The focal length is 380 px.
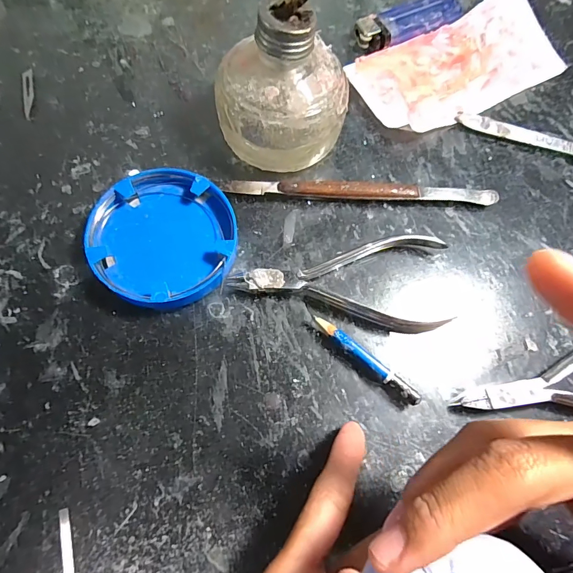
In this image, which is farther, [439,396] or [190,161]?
[190,161]

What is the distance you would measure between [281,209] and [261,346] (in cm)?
8.4

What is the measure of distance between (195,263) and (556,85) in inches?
11.10

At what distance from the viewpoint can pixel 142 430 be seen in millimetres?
193

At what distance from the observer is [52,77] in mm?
261

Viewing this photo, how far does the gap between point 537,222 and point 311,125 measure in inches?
6.04

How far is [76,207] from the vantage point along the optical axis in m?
0.229

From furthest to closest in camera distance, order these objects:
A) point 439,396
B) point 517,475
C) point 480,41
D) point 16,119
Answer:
point 480,41, point 16,119, point 439,396, point 517,475

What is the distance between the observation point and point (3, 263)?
0.709ft

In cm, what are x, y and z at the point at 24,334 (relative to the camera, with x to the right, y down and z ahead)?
(-13.9, 2.5, 20.4)

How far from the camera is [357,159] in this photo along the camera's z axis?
249 mm

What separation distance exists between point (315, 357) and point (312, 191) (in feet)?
0.320

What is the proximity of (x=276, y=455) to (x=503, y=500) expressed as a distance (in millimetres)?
112

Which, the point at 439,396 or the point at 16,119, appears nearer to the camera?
the point at 439,396

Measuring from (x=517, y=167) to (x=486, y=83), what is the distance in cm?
6.7

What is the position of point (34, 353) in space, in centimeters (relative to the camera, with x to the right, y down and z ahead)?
(-13.2, 3.5, 20.1)

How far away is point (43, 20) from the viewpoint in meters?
0.277

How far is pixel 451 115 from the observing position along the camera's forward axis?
259 millimetres

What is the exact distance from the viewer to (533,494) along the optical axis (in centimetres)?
10.3

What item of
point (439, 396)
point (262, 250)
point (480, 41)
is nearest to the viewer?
point (439, 396)

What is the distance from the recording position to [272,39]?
0.184 m

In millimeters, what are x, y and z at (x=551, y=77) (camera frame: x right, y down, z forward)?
(187, -148, 271)
